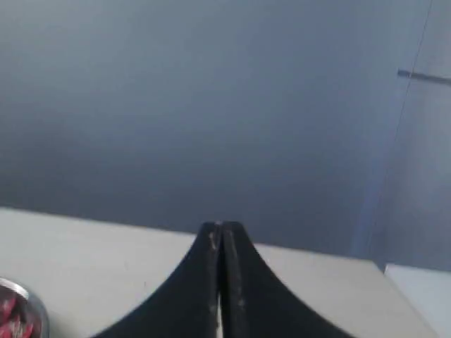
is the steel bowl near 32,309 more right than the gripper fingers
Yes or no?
no
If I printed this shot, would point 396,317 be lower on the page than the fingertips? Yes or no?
yes
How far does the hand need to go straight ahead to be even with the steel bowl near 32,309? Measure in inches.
8.4
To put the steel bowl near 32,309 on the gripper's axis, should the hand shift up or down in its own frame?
down
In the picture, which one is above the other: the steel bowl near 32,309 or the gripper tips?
the gripper tips
